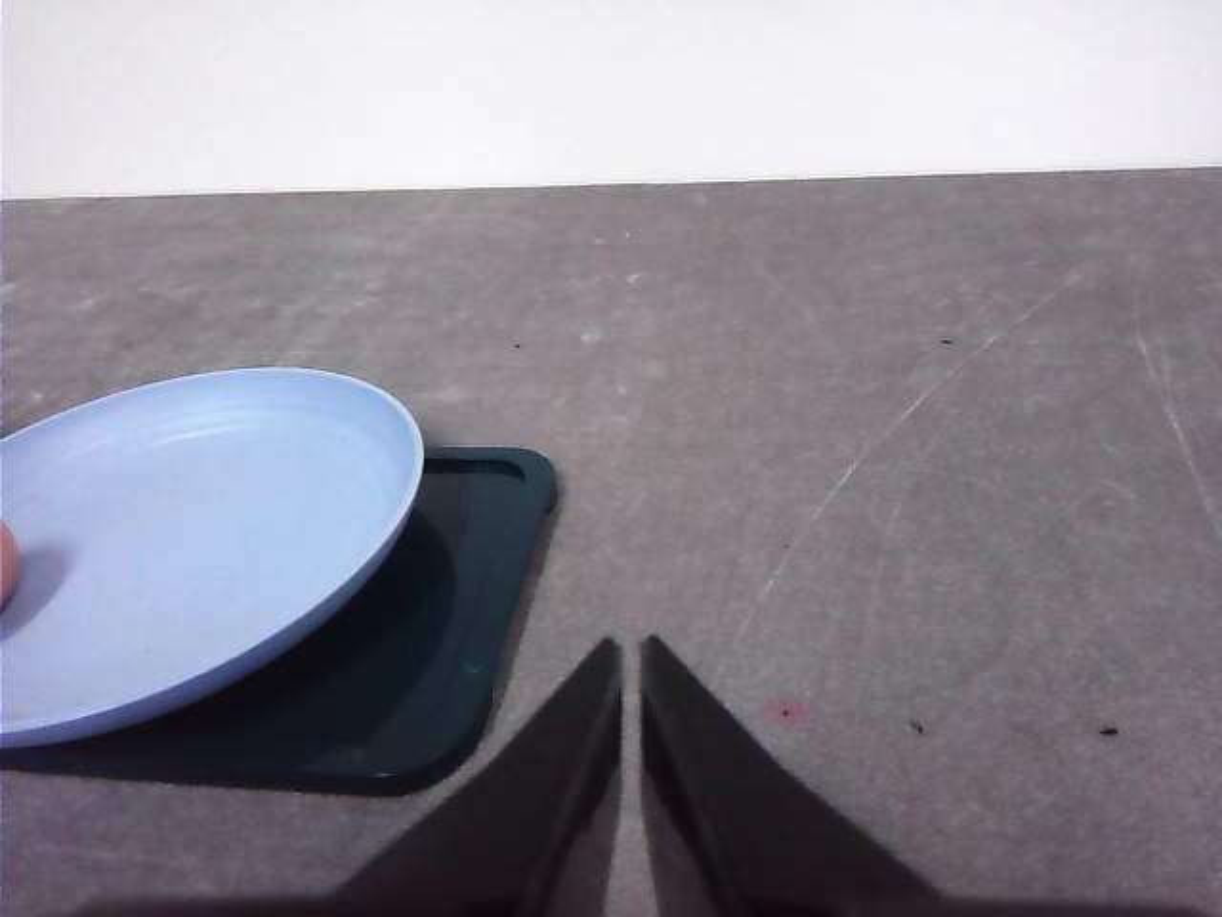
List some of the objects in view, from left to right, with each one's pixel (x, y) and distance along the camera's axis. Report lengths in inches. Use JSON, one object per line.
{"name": "orange round object", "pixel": [8, 549], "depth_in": 11.6}
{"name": "light blue plate", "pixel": [176, 537], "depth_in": 12.9}
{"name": "black tray", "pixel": [392, 694], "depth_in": 10.4}

